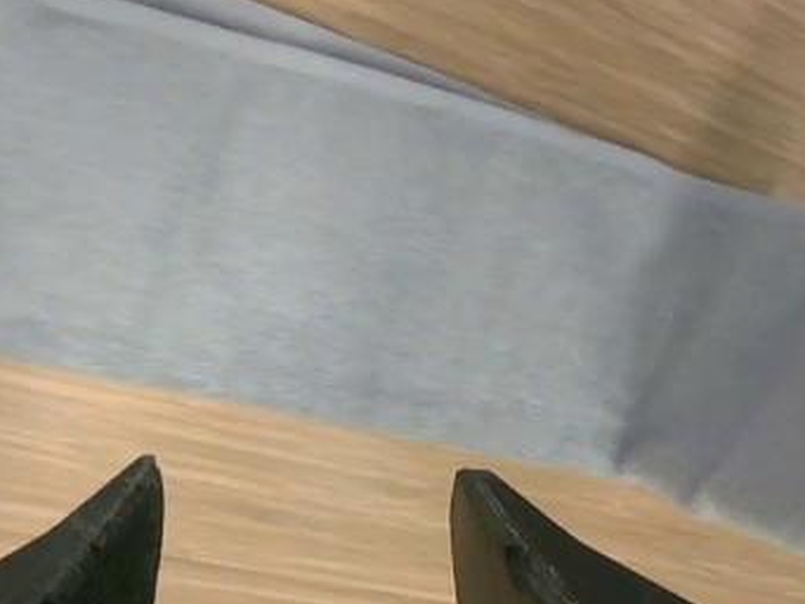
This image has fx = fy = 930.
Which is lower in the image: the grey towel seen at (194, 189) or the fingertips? the fingertips
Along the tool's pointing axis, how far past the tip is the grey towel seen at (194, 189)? 154 mm
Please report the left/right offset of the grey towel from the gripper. 40 mm left
